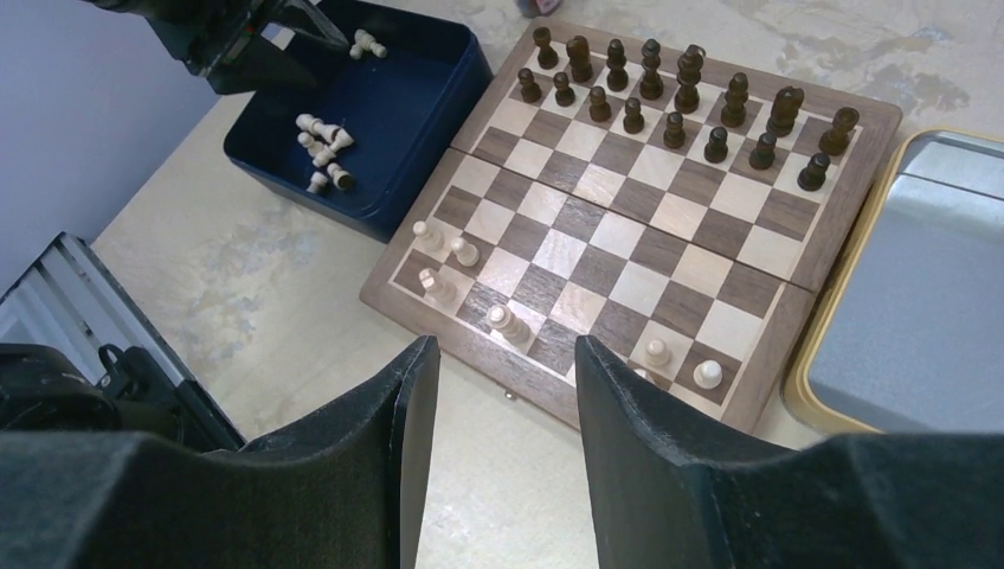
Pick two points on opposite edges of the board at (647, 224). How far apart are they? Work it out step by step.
Actual size ~ 28.4 cm
Endpoints: (457, 135), (811, 302)
Apparent size = sqrt((811 - 457)**2 + (302 - 135)**2) = 391 px
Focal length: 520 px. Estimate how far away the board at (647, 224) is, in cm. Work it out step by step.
Distance = focal length * actual size / apparent size = 520 * 28.4 / 391 = 37.8 cm
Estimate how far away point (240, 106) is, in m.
0.548
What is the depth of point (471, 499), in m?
0.354
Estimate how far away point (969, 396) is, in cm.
29.5
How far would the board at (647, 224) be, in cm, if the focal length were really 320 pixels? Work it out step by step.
Distance = focal length * actual size / apparent size = 320 * 28.4 / 391 = 23.2 cm
